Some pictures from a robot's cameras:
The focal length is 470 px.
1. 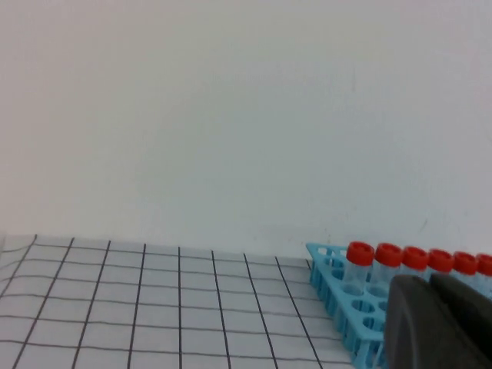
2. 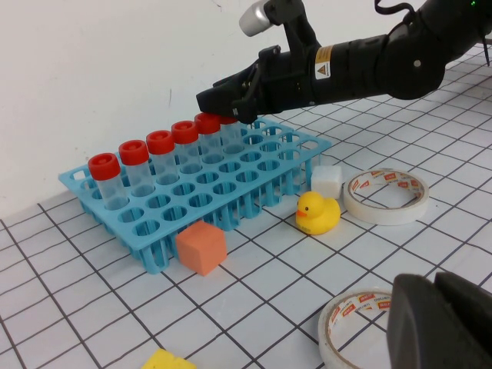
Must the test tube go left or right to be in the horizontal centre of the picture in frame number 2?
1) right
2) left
1) right
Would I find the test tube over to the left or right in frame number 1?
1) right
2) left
1) right
